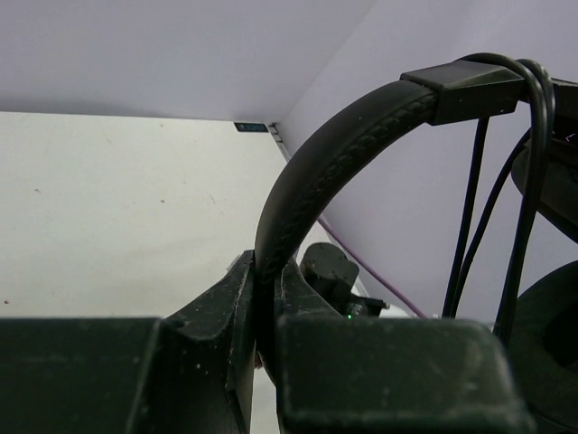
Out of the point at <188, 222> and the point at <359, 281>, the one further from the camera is the point at <359, 281>.
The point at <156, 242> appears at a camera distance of 64.9 cm.
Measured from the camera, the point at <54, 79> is 62.0 cm away.
